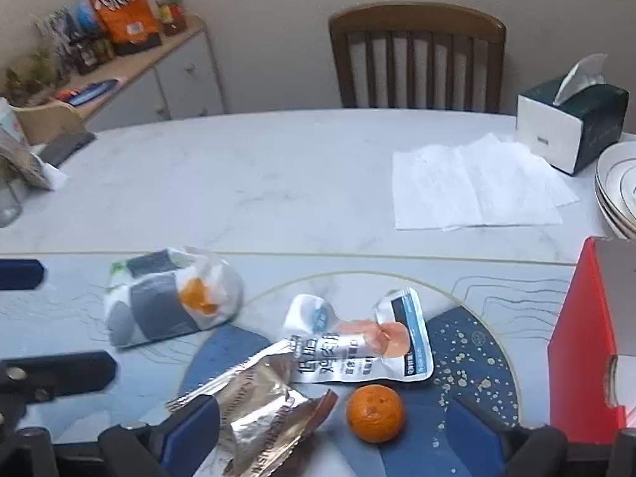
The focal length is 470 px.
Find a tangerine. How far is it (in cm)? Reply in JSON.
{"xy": [375, 413], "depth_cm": 27.5}
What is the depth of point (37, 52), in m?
0.818
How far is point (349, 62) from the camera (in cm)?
113.7
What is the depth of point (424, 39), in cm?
106.7
